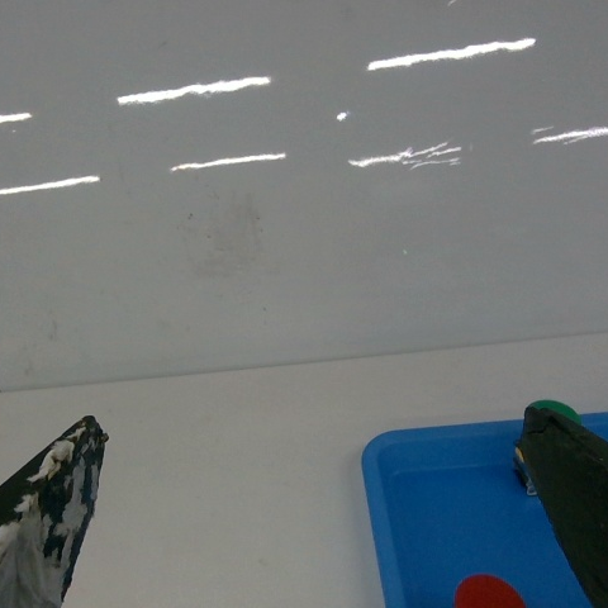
* **the shallow blue tray at pixel x=446, y=480 sideways correction (inches):** 5.6 to the right
* **Vertical fingertip aim correction toward the shallow blue tray at pixel x=446, y=480 (wrist cam):** down
* **the shallow blue tray at pixel x=446, y=480 forward offset from fingertips along the tool axis (inches):** 8.8
